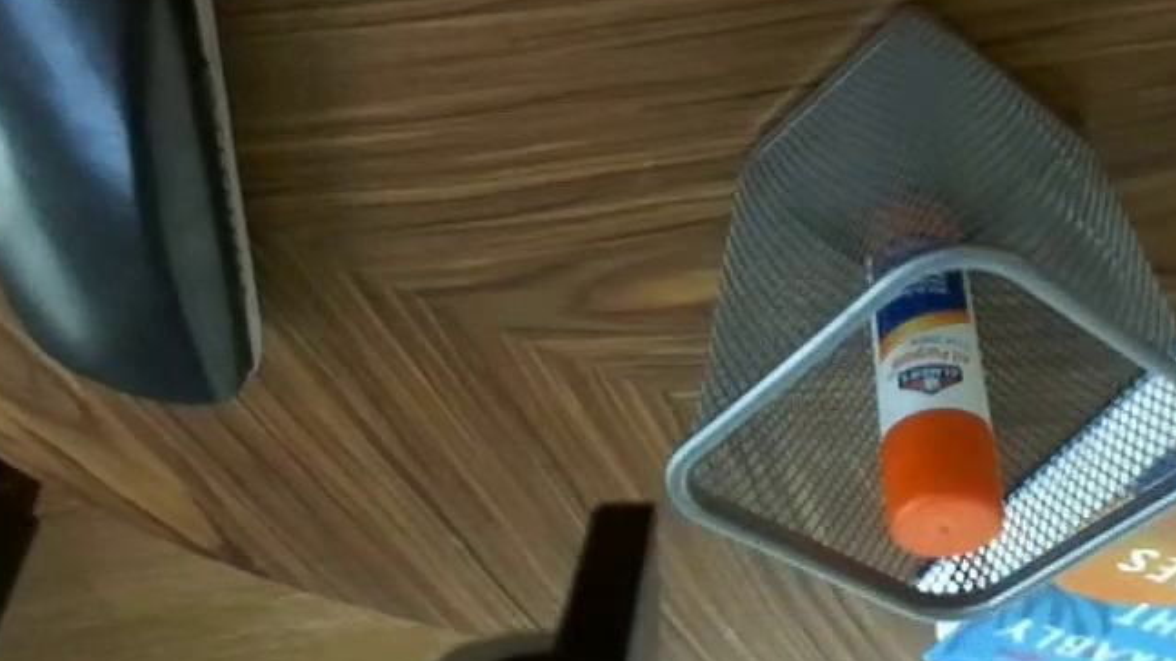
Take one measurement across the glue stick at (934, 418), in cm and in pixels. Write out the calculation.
Physical span ≈ 2.6 cm
Endpoints: (880, 427), (990, 410)
Span in pixels = √((990 - 880)² + (427 - 410)²) = 111 px
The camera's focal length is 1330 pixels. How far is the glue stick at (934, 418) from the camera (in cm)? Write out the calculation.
Distance from the camera = focal length × physical span / span in pixels = 1330 × 2.6 / 111 = 31.2 cm
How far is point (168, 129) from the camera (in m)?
0.305
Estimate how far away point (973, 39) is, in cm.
32.8
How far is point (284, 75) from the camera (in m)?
0.329
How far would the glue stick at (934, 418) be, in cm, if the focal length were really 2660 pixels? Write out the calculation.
Distance from the camera = focal length × physical span / span in pixels = 2660 × 2.6 / 111 = 62.3 cm
